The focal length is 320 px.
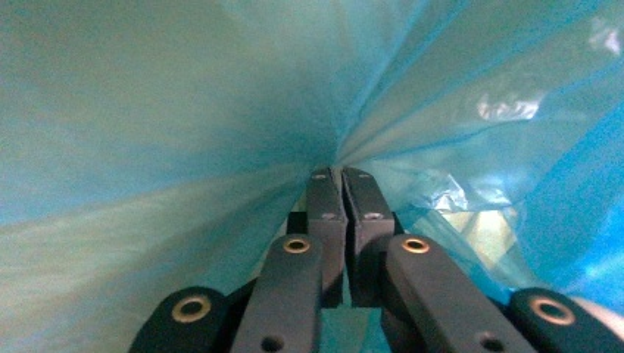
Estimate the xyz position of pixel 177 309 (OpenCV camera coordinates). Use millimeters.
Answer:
(-24, 24, 57)

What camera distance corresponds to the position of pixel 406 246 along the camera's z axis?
0.07 m

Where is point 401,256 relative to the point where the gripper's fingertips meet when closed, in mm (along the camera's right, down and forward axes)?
(10, 11, -44)

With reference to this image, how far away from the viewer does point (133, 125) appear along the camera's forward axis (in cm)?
15.8

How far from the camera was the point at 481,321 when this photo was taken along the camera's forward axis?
5.1 cm

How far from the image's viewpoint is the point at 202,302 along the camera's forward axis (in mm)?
59

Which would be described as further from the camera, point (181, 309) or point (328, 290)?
point (328, 290)

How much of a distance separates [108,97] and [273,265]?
0.449 ft

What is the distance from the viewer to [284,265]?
66mm

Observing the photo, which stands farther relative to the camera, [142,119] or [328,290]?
[142,119]

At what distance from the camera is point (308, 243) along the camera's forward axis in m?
0.07

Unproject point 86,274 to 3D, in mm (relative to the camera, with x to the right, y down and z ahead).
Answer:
(-122, 54, 173)

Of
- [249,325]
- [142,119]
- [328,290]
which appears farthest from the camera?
[142,119]

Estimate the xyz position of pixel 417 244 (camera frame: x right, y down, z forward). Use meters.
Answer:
(0.024, 0.016, 0.073)

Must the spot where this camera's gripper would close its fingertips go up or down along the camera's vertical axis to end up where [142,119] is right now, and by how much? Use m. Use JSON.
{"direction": "up", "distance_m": 0.034}

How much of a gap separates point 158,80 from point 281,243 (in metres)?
0.12

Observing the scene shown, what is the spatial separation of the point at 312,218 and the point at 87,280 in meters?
0.16

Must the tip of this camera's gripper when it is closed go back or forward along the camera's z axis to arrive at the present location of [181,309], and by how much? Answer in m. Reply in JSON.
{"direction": "back", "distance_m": 0.055}

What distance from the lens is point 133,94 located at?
0.15 meters

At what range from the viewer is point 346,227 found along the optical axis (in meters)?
0.09

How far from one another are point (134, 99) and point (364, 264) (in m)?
0.14

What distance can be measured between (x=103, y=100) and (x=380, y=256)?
0.15m

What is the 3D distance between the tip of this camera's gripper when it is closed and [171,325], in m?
0.07

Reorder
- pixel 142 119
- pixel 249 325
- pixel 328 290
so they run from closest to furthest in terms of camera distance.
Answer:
1. pixel 249 325
2. pixel 328 290
3. pixel 142 119

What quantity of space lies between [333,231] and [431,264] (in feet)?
0.08

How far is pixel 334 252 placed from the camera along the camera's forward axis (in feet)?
0.27

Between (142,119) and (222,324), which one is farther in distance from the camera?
(142,119)
